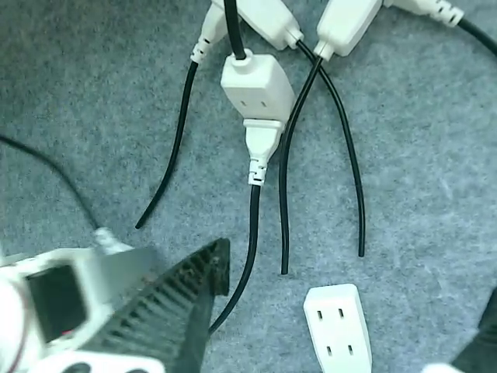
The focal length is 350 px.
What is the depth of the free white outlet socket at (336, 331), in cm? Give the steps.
Physical size ≈ 3.1 cm
Edges: (311, 337), (366, 324)
Apparent size = √((366 - 311)² + (337 - 324)²) = 57 px
Depth = focal length · physical size / apparent size = 350 · 3.1 / 57 = 19.0 cm
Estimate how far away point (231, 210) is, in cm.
23.5
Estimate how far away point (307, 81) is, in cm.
19.4
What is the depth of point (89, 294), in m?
0.172
